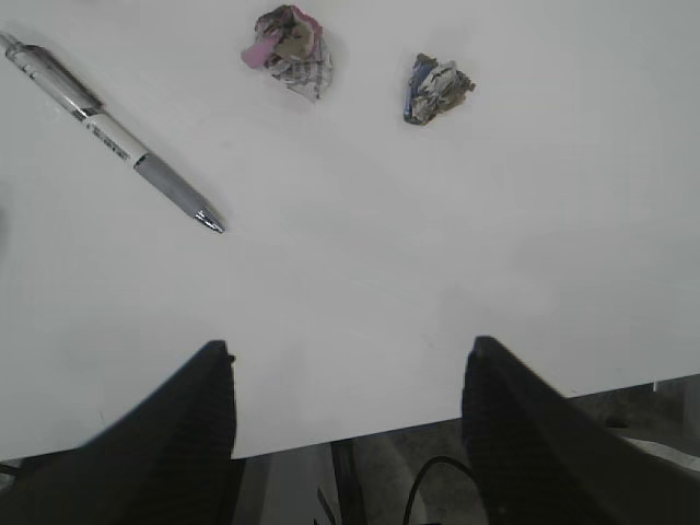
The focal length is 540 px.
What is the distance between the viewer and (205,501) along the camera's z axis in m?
0.097

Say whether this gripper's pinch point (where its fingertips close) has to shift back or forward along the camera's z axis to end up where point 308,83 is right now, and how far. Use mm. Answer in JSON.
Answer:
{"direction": "forward", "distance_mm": 149}

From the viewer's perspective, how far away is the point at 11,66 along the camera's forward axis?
27.9 centimetres

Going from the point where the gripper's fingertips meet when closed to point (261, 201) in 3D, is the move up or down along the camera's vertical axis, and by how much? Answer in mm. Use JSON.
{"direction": "up", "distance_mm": 48}

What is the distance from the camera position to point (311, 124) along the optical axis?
28.9cm

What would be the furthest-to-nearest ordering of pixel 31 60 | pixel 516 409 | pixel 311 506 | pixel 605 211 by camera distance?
pixel 311 506 → pixel 605 211 → pixel 31 60 → pixel 516 409

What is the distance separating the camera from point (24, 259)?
294 mm

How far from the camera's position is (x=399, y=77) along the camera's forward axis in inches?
11.31

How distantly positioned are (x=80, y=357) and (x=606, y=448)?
29.7cm

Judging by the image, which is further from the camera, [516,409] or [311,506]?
[311,506]

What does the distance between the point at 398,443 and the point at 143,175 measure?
3.368 feet

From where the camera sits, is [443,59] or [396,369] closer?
[443,59]

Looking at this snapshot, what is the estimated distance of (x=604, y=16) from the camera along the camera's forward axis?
28.6cm

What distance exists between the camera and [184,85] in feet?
0.932

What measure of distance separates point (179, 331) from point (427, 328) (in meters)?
0.140

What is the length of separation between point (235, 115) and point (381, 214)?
3.74 inches

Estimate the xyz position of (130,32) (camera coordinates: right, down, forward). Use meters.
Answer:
(-0.114, -0.109, 0.279)

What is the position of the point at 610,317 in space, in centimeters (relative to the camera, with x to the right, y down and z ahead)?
(14.9, 4.4, 31.2)

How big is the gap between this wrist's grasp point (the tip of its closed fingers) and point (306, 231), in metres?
0.181

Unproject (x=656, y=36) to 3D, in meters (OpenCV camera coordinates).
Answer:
(0.162, -0.110, 0.289)

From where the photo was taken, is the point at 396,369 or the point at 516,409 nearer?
the point at 516,409

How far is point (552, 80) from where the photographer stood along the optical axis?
0.290 meters

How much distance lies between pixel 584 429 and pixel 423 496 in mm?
1225

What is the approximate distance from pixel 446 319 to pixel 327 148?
119 millimetres

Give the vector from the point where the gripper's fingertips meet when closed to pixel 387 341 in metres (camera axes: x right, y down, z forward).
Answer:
(0.022, 0.032, 0.188)

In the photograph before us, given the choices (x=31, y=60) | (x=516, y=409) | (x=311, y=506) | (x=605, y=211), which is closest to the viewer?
(x=516, y=409)

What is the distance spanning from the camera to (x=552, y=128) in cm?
29.4
